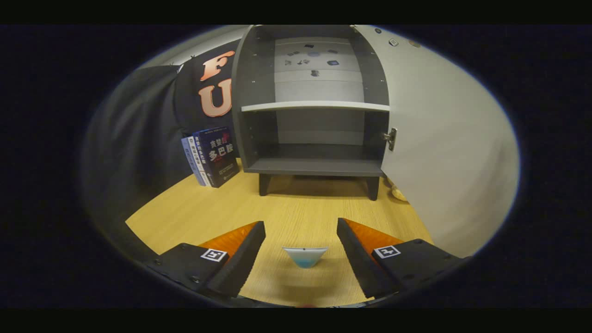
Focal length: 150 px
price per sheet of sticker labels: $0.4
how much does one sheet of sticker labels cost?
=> $0.4
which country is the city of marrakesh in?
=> morocco
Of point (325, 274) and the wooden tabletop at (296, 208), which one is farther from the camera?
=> the wooden tabletop at (296, 208)
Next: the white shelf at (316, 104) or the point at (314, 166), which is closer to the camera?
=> the white shelf
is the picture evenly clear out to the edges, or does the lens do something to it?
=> it's a fisheye view that curves things and fades to black around the edges.
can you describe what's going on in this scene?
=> a gripper with two dark and orange fingers is pointed at a small open cabinet on a wooden surface. a little bluish cup or bowl sits between the fingers, and some books stand to the left by a dark cloth with big letters on it.
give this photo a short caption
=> gripper facing a small open cabinet
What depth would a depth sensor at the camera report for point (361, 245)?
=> 9 centimetres
